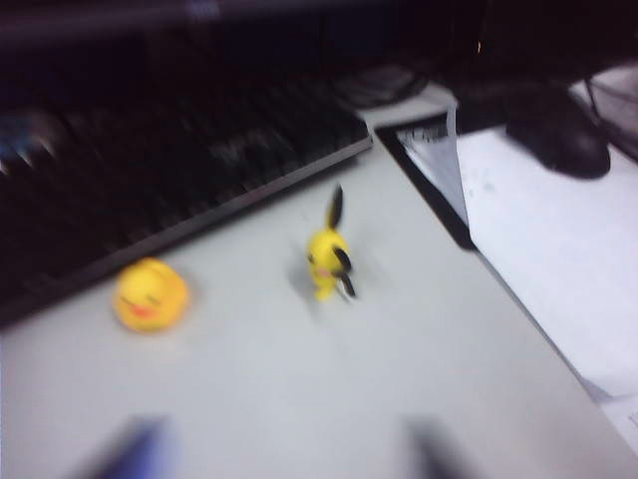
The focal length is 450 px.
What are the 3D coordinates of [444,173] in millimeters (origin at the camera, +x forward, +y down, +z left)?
(435, -65, -112)

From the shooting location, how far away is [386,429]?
25.9 cm

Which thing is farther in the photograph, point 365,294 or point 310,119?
point 310,119

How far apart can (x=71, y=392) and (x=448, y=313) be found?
0.806 ft

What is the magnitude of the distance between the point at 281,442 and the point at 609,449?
0.602 feet

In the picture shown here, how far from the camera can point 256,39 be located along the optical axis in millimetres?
469

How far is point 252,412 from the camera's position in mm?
264

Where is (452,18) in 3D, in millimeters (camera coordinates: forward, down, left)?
(550, -269, -151)

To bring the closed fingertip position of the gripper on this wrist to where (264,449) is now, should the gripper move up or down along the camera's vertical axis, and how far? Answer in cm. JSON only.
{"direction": "down", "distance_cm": 7.7}

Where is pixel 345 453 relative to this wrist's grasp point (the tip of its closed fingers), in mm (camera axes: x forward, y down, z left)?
(154, 79, -19)

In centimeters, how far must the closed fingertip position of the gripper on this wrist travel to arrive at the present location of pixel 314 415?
18.1

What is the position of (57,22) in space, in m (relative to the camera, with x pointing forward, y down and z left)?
(0.304, -0.146, 0.181)

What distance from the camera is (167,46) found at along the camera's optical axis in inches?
17.65

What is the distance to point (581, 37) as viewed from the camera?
1.770 ft

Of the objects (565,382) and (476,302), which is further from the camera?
(476,302)

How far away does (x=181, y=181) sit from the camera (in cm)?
35.4

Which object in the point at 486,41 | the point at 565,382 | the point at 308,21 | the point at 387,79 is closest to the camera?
the point at 565,382

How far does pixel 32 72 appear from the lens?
16.78 inches

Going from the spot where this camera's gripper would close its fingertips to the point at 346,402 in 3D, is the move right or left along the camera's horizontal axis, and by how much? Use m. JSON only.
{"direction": "right", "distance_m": 0.021}

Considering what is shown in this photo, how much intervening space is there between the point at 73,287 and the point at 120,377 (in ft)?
0.257

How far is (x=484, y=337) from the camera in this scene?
30.5 centimetres

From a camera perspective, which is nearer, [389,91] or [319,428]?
[319,428]

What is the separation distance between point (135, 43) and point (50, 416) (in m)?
0.348

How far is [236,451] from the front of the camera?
248mm

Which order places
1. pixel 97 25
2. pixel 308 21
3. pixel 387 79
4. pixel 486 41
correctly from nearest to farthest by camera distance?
pixel 97 25, pixel 308 21, pixel 486 41, pixel 387 79

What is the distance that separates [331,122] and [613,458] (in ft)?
1.059
